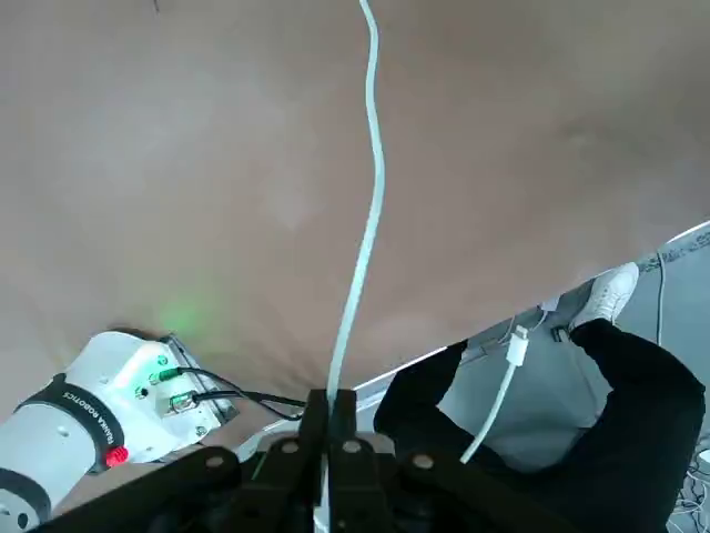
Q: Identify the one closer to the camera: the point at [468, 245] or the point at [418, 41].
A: the point at [418, 41]
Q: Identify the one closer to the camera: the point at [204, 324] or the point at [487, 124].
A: the point at [487, 124]
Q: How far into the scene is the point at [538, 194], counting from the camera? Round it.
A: 18in
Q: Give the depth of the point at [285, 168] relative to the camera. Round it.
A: 20in
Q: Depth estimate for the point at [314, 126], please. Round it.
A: 19in
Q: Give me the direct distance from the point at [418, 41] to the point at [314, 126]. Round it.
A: 5in
